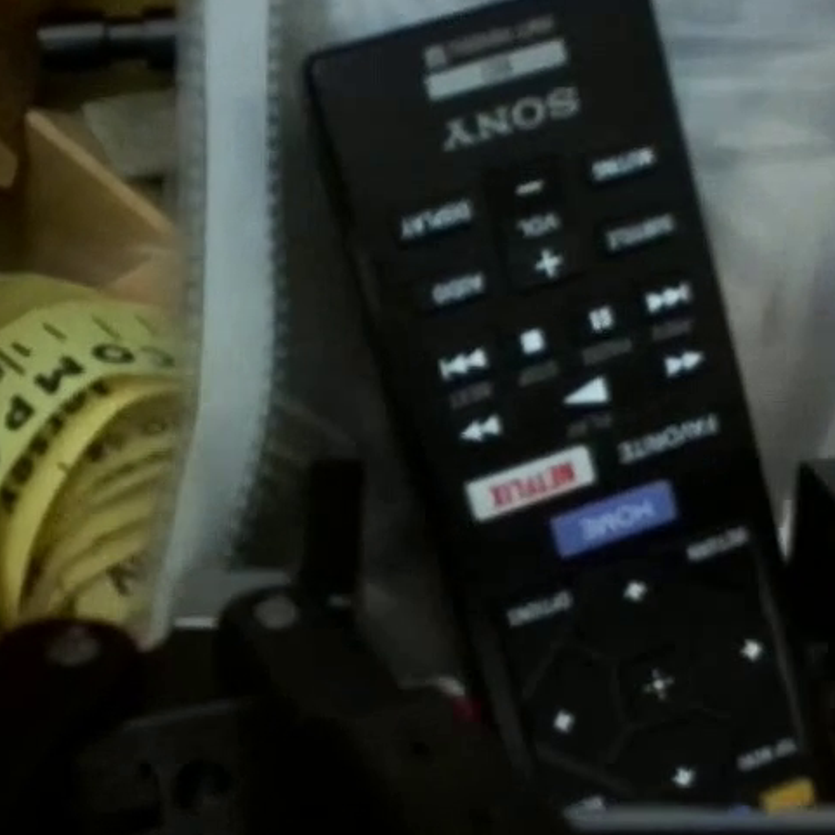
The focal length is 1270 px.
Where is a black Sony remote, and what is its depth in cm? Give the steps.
Pixel: (500, 124)
Opposite edges: (412, 459), (741, 379)
Size in the image = √((741 − 412)² + (459 − 379)²) = 339 px
True size ≈ 4.2 cm
Depth = focal length × true size / size in the image = 1270 × 4.2 / 339 = 15.7 cm
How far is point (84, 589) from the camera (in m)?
0.14
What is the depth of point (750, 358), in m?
0.18
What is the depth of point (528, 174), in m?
0.15
